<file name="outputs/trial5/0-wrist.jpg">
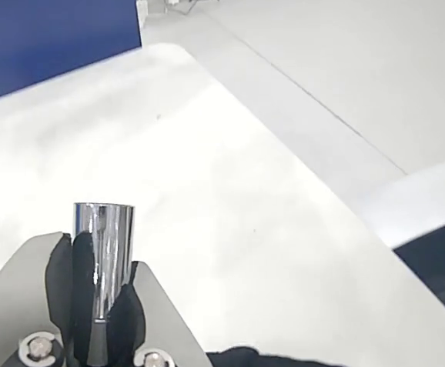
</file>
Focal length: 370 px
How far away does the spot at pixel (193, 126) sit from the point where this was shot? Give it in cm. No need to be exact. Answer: About 51 cm.
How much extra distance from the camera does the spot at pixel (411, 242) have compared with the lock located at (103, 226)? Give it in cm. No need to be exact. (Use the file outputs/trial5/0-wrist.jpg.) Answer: 59 cm more distance.
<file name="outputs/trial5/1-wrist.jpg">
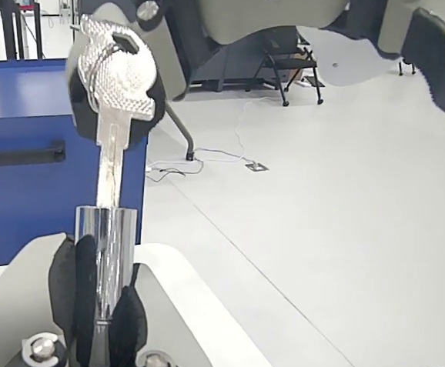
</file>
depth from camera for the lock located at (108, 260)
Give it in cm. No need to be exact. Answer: Looks like 11 cm.
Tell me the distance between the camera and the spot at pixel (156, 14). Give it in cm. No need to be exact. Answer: I'd say 16 cm.
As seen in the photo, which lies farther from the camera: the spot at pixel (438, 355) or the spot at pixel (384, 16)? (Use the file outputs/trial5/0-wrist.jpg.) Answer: That's the spot at pixel (384, 16).
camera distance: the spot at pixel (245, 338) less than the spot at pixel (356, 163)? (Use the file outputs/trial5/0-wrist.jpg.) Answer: Yes.
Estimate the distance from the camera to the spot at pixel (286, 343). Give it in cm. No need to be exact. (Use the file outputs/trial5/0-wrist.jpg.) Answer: Looks like 29 cm.
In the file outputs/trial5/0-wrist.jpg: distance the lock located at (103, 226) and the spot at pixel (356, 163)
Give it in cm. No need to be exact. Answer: I'd say 136 cm.
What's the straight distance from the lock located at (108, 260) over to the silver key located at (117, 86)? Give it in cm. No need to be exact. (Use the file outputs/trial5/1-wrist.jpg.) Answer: The distance is about 6 cm.
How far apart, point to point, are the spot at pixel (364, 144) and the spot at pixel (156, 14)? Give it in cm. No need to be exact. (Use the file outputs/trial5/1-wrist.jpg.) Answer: It's about 354 cm.
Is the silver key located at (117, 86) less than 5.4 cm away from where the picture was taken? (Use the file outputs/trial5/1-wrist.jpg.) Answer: No.
